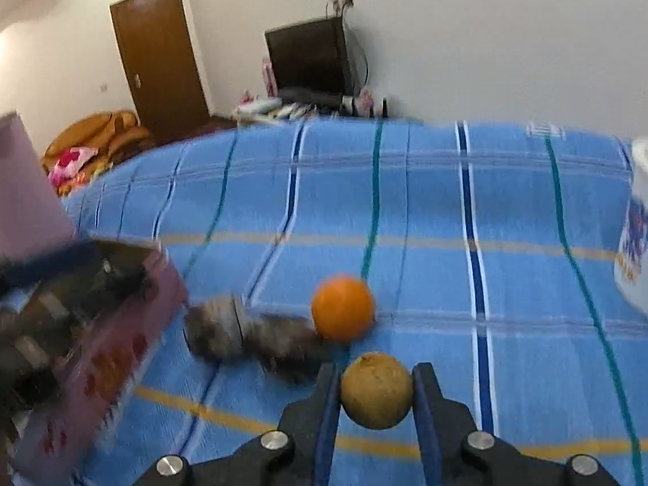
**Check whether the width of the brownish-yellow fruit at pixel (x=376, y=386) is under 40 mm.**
yes

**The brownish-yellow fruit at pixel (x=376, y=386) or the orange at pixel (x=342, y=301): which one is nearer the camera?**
brownish-yellow fruit

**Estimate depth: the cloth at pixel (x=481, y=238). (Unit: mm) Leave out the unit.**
259

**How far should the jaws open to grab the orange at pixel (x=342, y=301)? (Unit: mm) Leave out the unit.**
34

